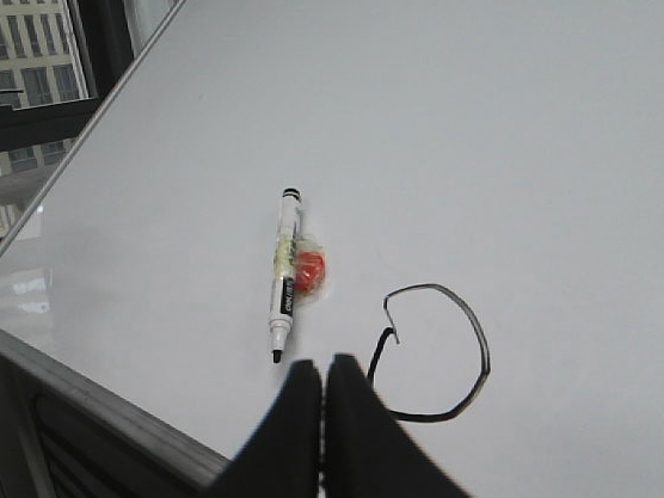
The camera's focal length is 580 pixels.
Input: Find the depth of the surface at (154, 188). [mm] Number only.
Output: 562
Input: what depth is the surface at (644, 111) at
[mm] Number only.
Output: 337
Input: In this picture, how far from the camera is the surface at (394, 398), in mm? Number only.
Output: 325
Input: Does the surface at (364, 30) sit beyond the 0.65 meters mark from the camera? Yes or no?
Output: No
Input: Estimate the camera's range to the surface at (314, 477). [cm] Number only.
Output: 7.6
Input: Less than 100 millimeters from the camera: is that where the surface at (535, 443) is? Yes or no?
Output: No
